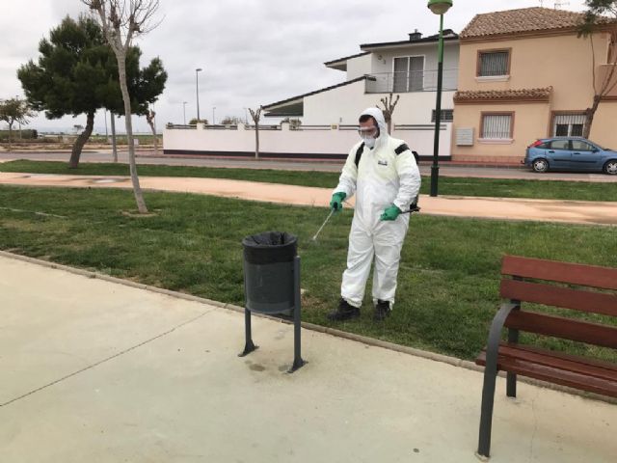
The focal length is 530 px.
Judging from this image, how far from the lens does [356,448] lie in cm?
272

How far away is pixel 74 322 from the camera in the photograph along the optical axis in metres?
4.44

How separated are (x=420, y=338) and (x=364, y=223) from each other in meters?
1.00

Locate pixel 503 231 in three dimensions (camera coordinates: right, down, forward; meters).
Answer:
(2.94, 0.01, 8.03)

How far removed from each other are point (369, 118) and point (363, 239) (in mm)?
969

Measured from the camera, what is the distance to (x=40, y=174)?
18938 millimetres

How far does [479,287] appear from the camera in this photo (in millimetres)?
5285

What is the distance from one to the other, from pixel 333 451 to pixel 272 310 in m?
1.15

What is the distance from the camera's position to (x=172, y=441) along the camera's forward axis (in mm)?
2785

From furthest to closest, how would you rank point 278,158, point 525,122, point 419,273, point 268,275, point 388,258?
point 278,158
point 525,122
point 419,273
point 388,258
point 268,275

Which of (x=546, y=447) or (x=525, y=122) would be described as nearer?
(x=546, y=447)

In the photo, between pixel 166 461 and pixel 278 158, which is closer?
pixel 166 461

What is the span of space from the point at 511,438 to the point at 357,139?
90.2 ft

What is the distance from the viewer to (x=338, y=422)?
2.94m

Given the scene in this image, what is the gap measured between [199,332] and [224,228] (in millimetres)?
4218

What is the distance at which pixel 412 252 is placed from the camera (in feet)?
22.2

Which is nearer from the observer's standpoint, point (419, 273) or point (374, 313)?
point (374, 313)

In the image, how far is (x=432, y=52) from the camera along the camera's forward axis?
30547mm

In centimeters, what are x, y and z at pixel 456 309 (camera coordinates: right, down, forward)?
(131, 69, 471)

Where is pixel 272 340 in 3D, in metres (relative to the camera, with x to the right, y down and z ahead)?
(-0.28, 0.84, 4.10)

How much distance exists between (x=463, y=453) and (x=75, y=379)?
242 centimetres

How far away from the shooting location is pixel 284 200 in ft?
38.6

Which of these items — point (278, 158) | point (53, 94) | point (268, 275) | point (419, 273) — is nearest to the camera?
point (268, 275)
